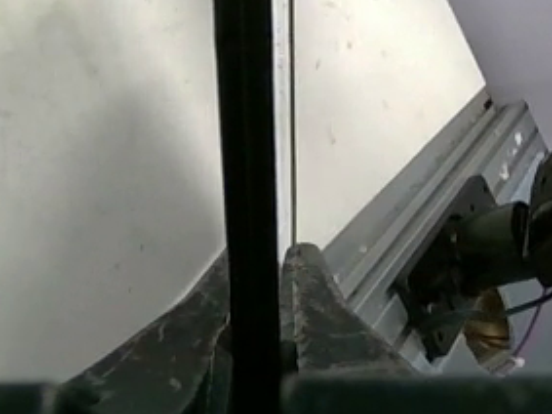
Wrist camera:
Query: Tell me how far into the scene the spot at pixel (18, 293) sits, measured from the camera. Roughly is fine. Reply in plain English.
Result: It's 325 mm away.
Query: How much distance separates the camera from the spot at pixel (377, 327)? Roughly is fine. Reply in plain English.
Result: Its depth is about 522 mm.
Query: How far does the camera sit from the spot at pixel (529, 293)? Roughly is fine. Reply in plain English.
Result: About 712 mm.
